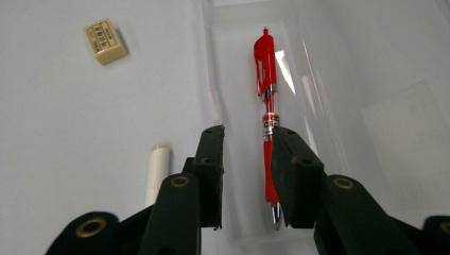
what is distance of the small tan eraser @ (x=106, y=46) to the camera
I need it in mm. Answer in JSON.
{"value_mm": 181}
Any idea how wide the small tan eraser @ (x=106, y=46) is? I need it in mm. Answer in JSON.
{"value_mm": 22}
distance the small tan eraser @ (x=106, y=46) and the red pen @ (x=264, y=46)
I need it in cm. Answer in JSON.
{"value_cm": 12.4}
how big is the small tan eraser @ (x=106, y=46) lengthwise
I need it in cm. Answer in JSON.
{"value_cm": 3.5}
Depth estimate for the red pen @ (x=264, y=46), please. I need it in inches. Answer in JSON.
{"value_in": 7.0}
